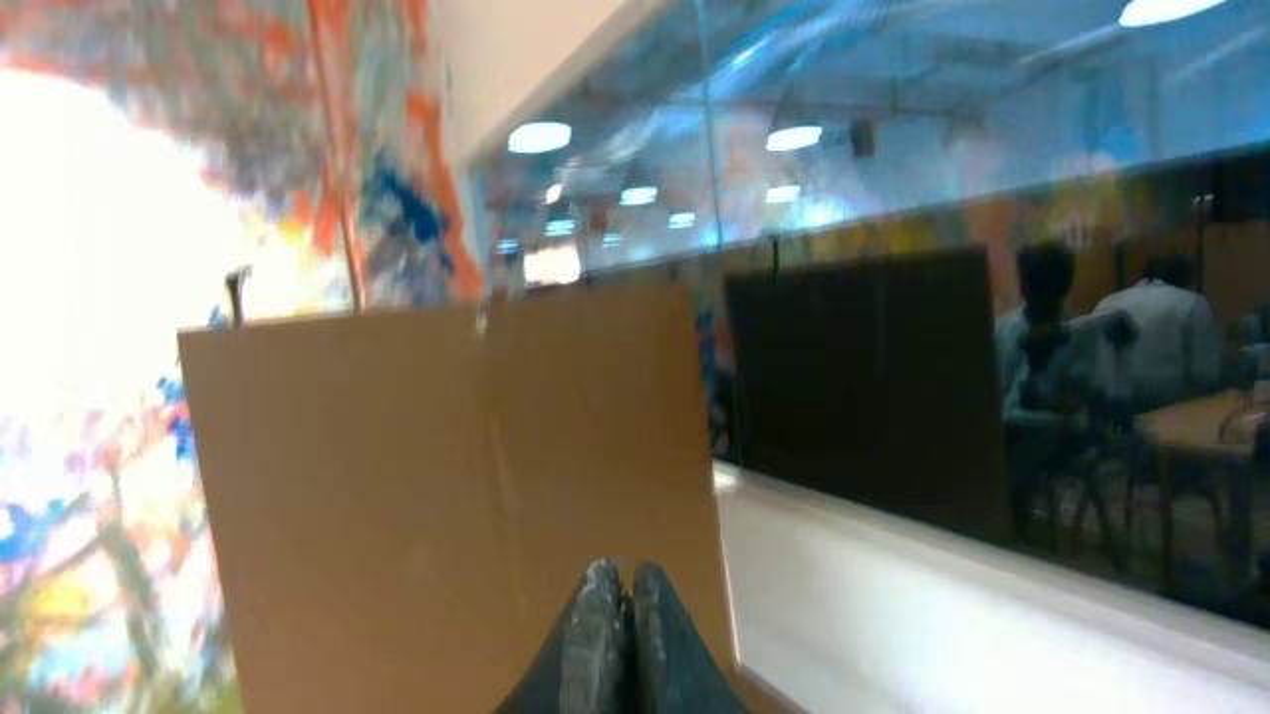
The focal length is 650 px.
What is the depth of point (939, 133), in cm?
94.9
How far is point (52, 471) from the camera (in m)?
1.887
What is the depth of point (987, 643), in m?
0.777
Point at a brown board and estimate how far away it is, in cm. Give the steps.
Pixel: (457, 494)
Edges: (214, 535), (711, 479)
Apparent size = sqrt((711 - 214)^2 + (535 - 479)^2) = 500 px
Physical size: about 80.0 cm
Depth = focal length * physical size / apparent size = 650 * 80.0 / 500 = 104.0 cm
